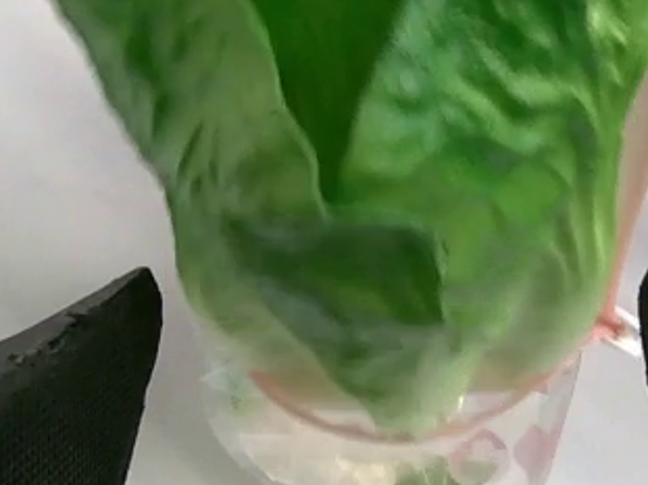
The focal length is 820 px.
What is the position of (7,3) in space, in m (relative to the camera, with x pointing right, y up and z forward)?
(-0.191, 0.146, 0.503)

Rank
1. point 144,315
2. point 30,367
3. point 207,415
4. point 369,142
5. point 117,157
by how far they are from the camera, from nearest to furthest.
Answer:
point 30,367 < point 369,142 < point 144,315 < point 207,415 < point 117,157

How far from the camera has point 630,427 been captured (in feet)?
1.570

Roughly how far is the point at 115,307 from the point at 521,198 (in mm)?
69

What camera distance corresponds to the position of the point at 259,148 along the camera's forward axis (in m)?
0.132

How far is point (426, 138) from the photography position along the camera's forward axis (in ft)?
0.419

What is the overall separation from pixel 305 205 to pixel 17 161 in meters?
0.349

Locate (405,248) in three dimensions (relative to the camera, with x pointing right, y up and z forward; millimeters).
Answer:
(13, -1, 133)

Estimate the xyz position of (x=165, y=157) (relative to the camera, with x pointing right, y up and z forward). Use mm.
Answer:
(-27, 15, 145)

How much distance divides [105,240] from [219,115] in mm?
314

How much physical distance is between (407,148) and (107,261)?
0.323 m

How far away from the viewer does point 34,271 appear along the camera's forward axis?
0.410 metres

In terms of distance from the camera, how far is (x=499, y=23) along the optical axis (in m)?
0.125

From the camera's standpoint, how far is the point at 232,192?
0.140m

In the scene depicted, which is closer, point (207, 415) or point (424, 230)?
point (424, 230)

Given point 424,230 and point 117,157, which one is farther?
point 117,157

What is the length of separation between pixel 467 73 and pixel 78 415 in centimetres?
7.6

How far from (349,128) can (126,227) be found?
1.078 feet

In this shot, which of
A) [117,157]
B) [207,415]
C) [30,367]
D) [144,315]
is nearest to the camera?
[30,367]

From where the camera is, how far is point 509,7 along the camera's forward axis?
12.4 cm

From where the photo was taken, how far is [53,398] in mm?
111

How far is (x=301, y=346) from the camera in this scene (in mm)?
165

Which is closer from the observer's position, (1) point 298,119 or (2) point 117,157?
(1) point 298,119
